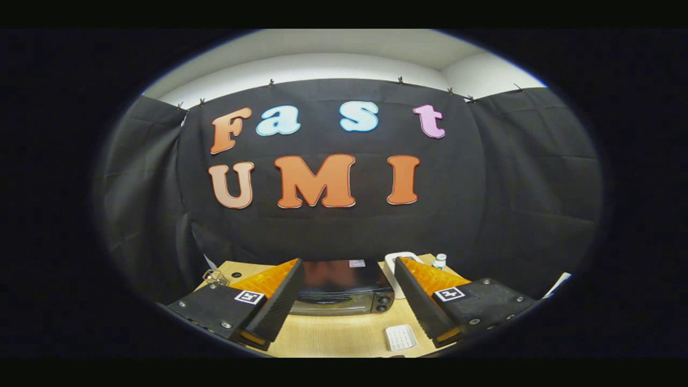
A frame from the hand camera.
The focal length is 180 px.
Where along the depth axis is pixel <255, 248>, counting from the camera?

around 88.4 cm

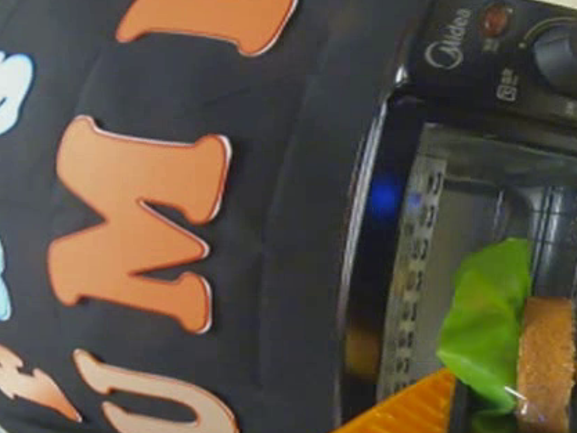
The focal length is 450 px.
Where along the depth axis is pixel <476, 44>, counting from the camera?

around 14.7 cm

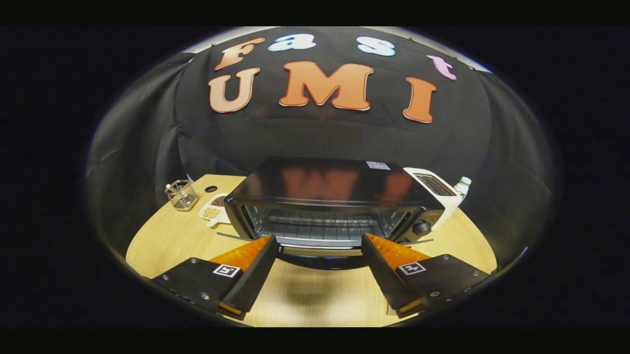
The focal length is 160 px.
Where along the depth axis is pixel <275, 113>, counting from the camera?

around 66.0 cm

